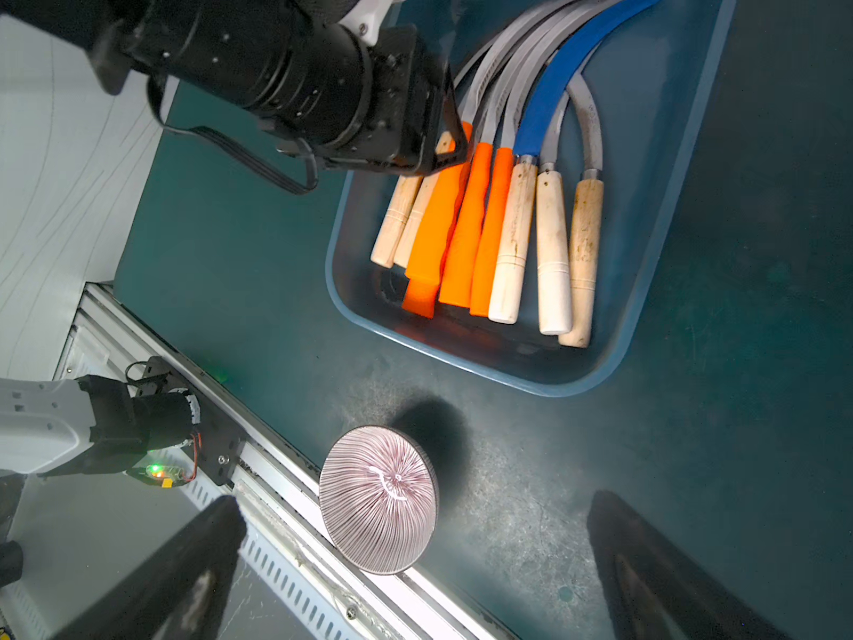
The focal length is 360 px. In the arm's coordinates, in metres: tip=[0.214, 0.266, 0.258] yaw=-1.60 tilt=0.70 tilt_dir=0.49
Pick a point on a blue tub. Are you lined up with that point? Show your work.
Blue tub: pixel (650, 74)
Spot straight below the gripper: (514, 413)
Offset right in the image ≈ 0.119 m
Offset up in the image ≈ 0.266 m
Image right, in the arm's axes = (cos(yaw), sin(yaw)) = (cos(-1.60), sin(-1.60)) = (-0.029, -1.000)
Image up, in the arm's axes = (-sin(yaw), cos(yaw)) = (1.000, -0.029)
Move = offset right * image right + offset up * image up = 0.119 * (-0.029, -1.000) + 0.266 * (1.000, -0.029) = (0.263, -0.127) m
New position = tip + move = (0.214, 0.266) + (0.263, -0.127) = (0.477, 0.139) m
Length of the move = sqrt(0.263^2 + (-0.127)^2) = 0.292 m
Lined up (within 0.02 m)? 0.292 >= 0.02, so no
